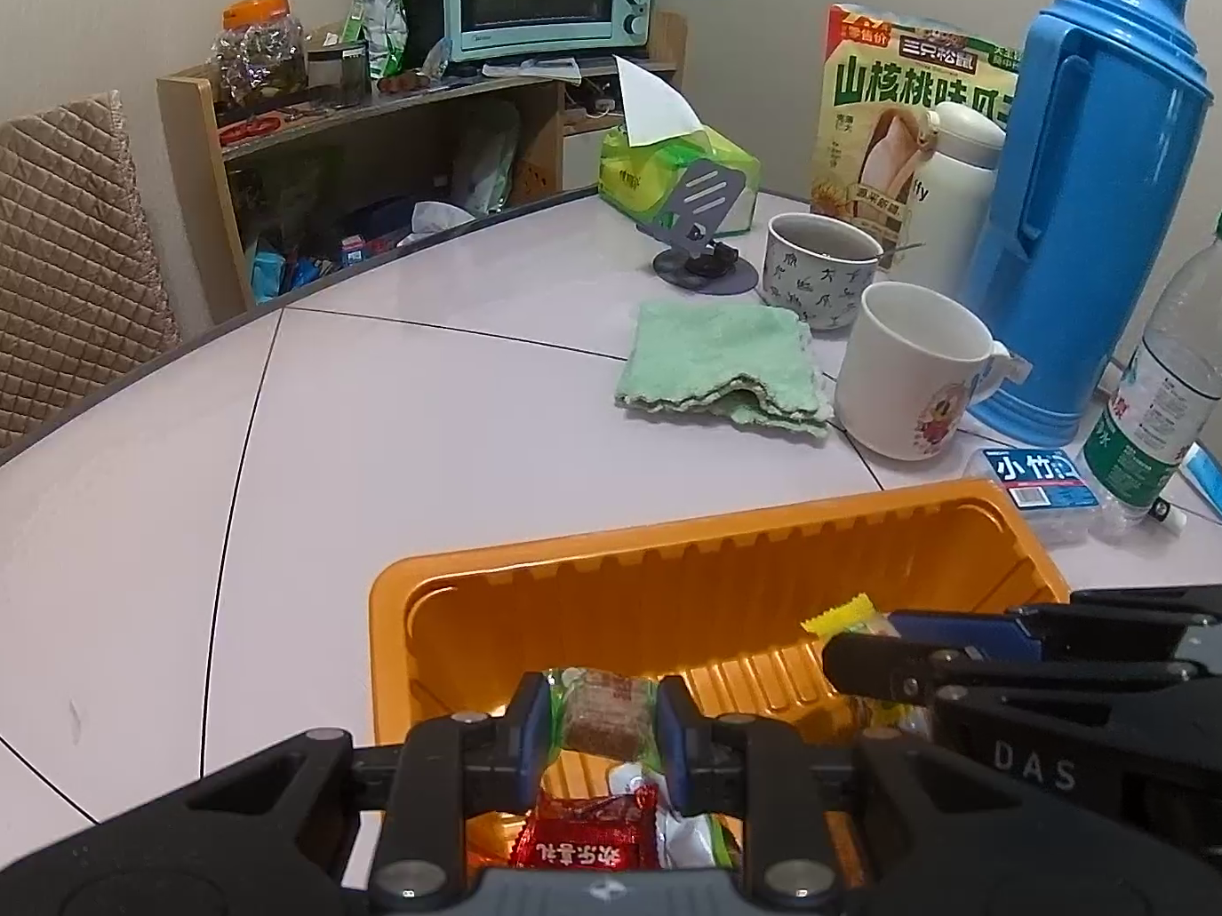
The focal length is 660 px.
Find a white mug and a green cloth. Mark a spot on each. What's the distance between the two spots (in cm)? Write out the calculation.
White mug: at (917, 360), depth ~ 31.1 cm
Green cloth: at (735, 360), depth ~ 38.5 cm
Offset across the image ~ 8.6 cm
Depth offset = 38.5 - 31.1 = 7.4 cm
Straight-line distance = sqrt(offset across the image**2 + depth offset**2) = sqrt(8.6**2 + 7.4**2) = 11.3 cm
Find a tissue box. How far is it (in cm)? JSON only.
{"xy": [635, 175], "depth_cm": 54.4}
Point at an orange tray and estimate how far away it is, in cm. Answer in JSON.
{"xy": [710, 601], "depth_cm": 25.3}
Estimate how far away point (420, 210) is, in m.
1.028
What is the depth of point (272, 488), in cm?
33.4
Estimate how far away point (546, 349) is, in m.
0.428
